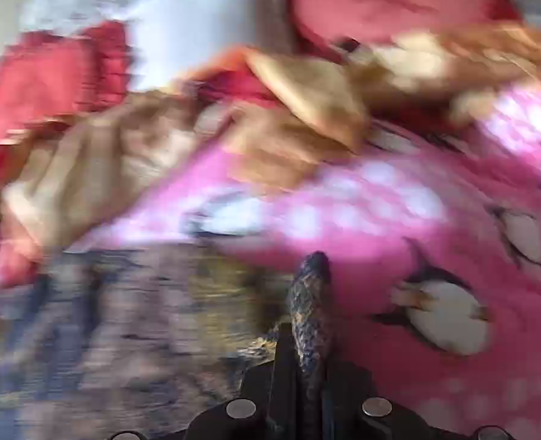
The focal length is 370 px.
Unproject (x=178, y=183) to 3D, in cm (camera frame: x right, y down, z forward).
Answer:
(-6.6, -2.6, 26.2)

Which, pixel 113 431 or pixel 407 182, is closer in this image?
pixel 113 431

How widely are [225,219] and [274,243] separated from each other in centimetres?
4.0

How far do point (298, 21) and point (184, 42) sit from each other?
20.5 centimetres

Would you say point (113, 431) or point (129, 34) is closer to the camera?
point (113, 431)

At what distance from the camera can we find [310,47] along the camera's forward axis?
1.983 feet

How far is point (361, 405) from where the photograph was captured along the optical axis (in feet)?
0.25

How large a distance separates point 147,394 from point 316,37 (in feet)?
2.00

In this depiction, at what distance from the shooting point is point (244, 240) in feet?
0.62

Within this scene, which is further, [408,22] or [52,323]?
[408,22]

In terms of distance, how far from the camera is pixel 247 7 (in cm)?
55.3

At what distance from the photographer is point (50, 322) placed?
187 millimetres

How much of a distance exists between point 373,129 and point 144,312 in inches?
7.37

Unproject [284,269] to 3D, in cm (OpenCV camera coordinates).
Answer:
(0.6, 2.3, 17.3)

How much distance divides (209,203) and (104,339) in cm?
10.3

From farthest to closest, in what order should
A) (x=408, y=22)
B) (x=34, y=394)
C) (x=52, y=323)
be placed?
(x=408, y=22), (x=52, y=323), (x=34, y=394)

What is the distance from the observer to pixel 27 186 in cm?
25.6

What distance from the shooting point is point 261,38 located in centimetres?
56.3

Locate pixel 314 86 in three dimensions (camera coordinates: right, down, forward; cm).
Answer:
(3.0, -9.5, 25.2)

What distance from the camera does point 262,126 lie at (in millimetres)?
256

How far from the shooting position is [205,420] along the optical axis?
7.2cm

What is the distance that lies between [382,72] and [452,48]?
68 mm

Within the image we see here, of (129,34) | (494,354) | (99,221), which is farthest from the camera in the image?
(129,34)
